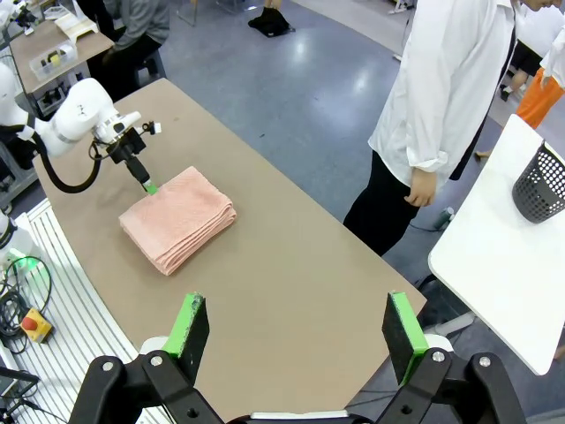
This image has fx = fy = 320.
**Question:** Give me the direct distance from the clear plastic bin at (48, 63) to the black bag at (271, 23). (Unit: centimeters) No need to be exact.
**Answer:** 226 centimetres

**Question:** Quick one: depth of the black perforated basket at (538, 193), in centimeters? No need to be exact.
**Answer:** 86 centimetres

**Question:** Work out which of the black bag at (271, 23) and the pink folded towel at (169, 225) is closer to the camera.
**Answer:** the pink folded towel

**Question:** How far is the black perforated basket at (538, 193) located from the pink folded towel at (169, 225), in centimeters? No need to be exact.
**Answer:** 118 centimetres

